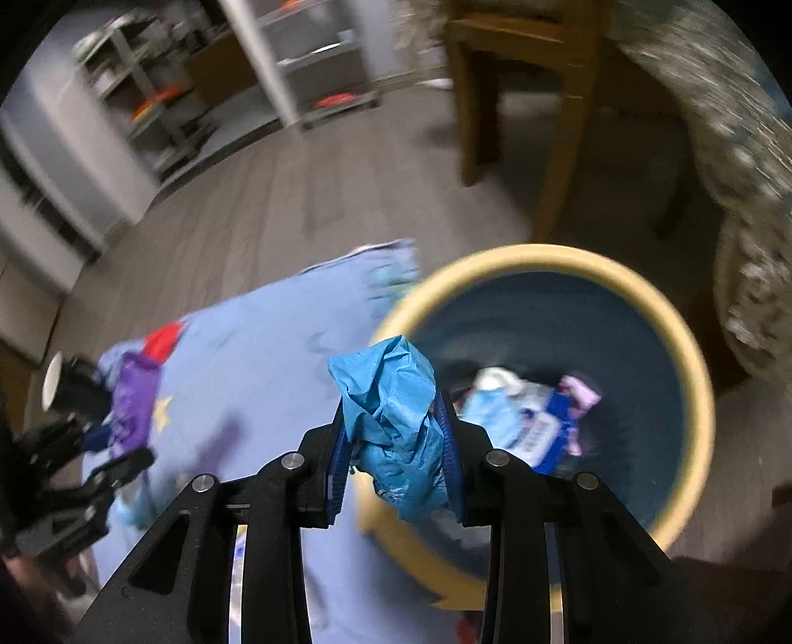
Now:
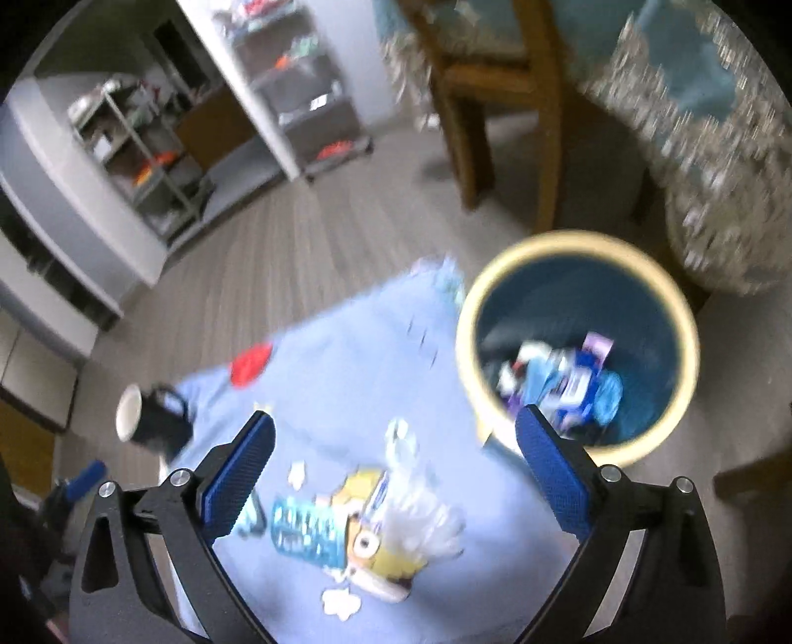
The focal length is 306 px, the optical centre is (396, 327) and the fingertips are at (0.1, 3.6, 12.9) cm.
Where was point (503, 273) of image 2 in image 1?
[463, 279]
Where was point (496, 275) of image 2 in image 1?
[453, 281]
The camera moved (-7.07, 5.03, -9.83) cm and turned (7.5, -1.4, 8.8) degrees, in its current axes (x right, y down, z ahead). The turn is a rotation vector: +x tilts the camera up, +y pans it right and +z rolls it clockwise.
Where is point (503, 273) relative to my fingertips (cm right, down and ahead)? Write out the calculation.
Same point in image 1: (463, 279)
Lens distortion: too large to triangulate
Depth by eye ≈ 32.6 cm
Right of the camera ≈ 12.0 cm
Down from the camera ≈ -6.1 cm
Offset = (right, down, depth) − fingertips = (12.0, -6.1, 32.6) − (0.1, 3.6, 12.9) = (11.9, -9.7, 19.7) cm
Is that point where the fingertips would close? no
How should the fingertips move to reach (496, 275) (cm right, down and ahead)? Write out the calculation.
Same point in image 1: (453, 281)
Lens distortion: too large to triangulate
Depth by eye ≈ 32.4 cm
Right of the camera ≈ 11.1 cm
Down from the camera ≈ -5.7 cm
Offset = (right, down, depth) − fingertips = (11.1, -5.7, 32.4) − (0.1, 3.6, 12.9) = (11.0, -9.3, 19.5) cm
Is that point where the fingertips would close? no
